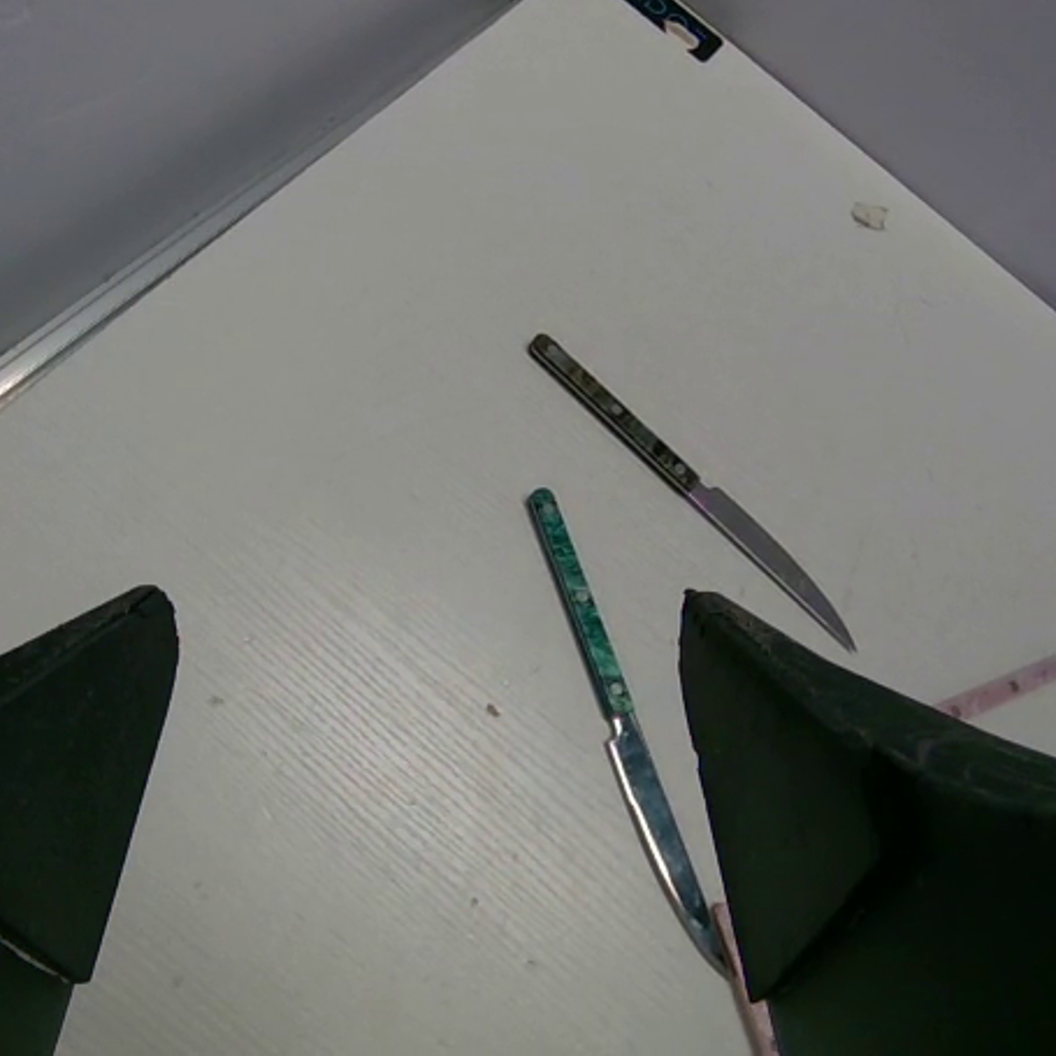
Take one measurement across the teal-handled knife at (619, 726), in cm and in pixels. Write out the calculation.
True span ≈ 22.4 cm
Opposite edges: (534, 493), (705, 959)
Span in pixels = √((705 - 534)² + (959 - 493)²) = 496 px
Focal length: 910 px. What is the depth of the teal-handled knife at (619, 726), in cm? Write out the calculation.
Depth = focal length × true span / span in pixels = 910 × 22.4 / 496 = 41.1 cm
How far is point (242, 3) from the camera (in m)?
0.417
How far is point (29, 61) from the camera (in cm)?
33.9
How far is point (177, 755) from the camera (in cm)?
36.9
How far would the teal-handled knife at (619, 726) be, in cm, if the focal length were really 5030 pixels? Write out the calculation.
Depth = focal length × true span / span in pixels = 5030 × 22.4 / 496 = 227.2 cm
